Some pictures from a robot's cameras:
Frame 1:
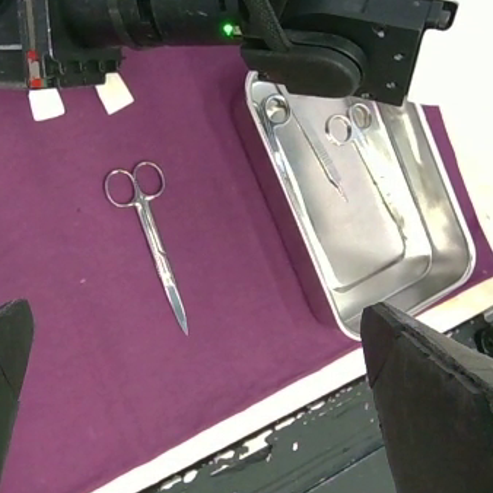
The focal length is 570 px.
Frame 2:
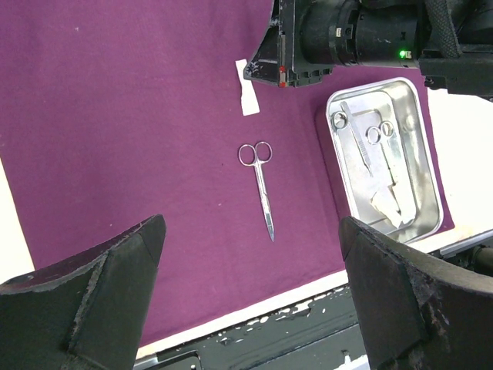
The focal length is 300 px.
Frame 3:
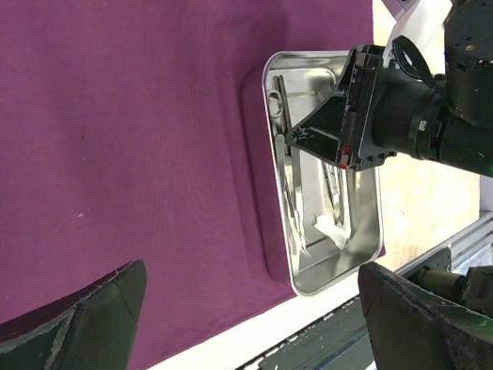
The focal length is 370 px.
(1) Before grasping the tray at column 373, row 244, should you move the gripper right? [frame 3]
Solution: yes
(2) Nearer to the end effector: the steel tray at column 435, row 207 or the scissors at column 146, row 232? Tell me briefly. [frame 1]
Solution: The scissors are closer.
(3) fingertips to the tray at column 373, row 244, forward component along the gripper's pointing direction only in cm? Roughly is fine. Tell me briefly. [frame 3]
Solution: I'd say 19 cm.
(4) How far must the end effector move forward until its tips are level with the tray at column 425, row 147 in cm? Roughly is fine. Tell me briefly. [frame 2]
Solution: About 26 cm, forward only.
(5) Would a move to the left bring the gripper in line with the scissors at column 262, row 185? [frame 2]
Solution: no
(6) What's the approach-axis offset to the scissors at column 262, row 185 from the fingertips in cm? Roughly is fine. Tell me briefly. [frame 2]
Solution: Something like 19 cm.
